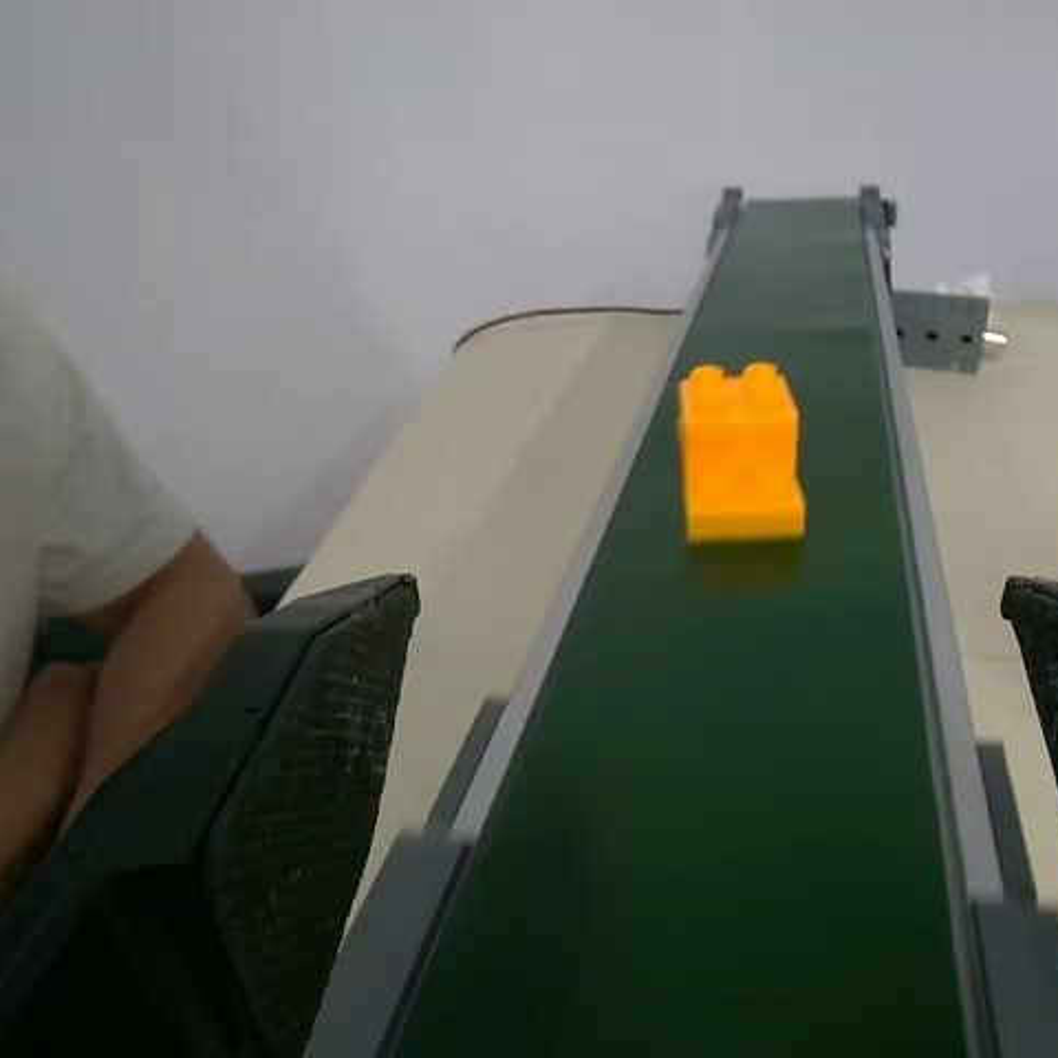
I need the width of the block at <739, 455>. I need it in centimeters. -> 2.9cm
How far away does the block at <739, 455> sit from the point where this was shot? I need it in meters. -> 0.215m
